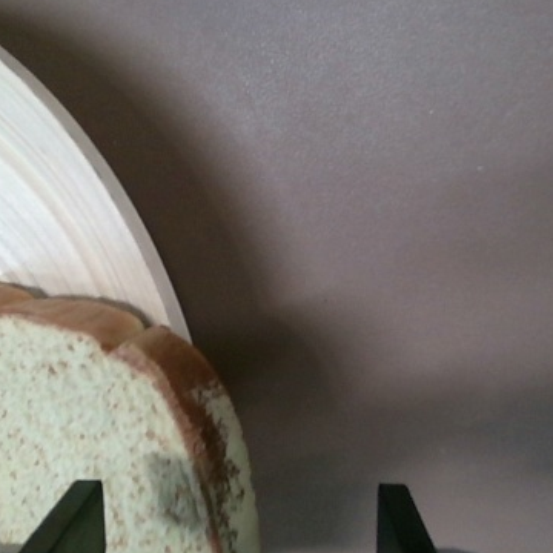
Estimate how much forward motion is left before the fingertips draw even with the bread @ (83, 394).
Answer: Around 1.9 cm.
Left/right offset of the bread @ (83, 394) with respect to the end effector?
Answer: Left: 4.9 cm.
